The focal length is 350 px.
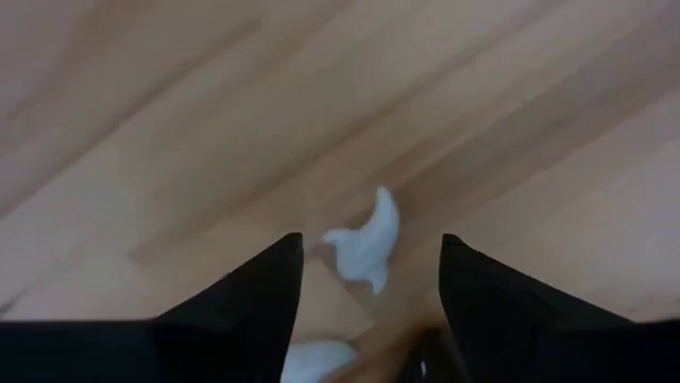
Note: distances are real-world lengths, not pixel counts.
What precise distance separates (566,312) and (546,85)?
8.4cm

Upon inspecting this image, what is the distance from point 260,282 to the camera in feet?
0.236

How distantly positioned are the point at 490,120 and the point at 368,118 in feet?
0.139

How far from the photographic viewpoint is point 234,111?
104mm

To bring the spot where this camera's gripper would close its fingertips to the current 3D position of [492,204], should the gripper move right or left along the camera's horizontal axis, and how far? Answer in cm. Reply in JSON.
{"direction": "right", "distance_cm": 4.6}

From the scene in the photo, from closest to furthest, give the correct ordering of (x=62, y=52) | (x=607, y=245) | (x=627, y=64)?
(x=62, y=52)
(x=627, y=64)
(x=607, y=245)

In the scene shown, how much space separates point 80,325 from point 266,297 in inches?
1.46

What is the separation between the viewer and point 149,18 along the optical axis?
92 mm

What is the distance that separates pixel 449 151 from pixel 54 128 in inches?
4.79

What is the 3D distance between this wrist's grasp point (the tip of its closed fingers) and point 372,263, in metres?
0.021

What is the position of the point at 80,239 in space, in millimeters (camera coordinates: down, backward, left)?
(15, -111, 85)

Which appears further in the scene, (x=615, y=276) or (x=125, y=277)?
(x=615, y=276)

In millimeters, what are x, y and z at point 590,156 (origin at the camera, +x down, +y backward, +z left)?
(-14, -126, -92)

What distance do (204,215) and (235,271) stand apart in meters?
0.044

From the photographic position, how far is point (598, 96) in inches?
4.65

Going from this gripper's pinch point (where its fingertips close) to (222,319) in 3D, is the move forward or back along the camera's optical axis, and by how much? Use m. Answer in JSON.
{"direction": "back", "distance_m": 0.052}

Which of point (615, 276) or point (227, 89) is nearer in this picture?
point (227, 89)

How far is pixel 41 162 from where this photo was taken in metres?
0.101

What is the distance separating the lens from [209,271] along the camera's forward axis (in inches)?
4.79

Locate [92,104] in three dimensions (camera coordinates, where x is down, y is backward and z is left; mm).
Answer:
(-26, -97, 71)

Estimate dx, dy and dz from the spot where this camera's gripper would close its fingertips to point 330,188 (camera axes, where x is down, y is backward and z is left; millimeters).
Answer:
(-21, -7, 14)

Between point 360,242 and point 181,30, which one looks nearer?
point 181,30

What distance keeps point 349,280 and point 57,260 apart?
99 millimetres

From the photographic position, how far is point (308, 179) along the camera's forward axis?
0.115 m

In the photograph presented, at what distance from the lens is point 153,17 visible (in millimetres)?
92

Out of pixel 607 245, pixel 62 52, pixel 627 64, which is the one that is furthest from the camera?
pixel 607 245

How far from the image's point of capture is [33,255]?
0.111m
